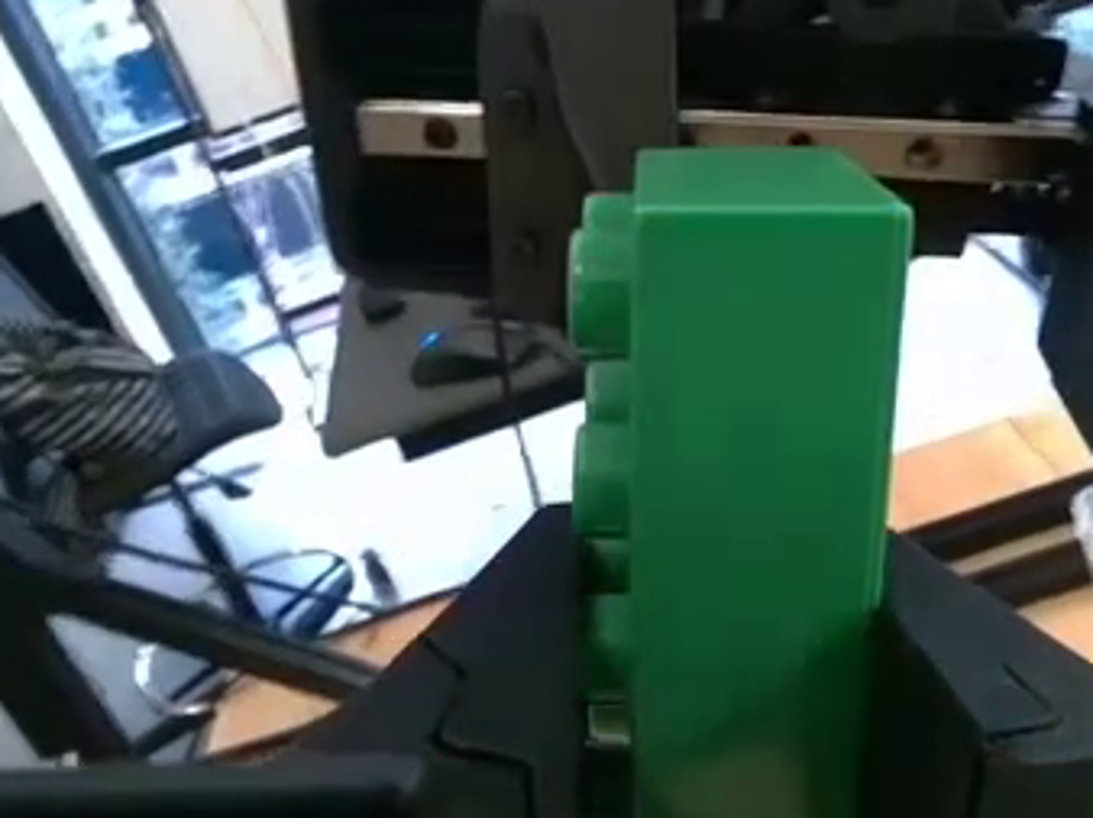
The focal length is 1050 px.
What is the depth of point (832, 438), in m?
0.078
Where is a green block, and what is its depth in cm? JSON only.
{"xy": [742, 273], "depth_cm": 7.6}
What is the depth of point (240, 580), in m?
1.899
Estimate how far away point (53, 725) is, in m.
0.552
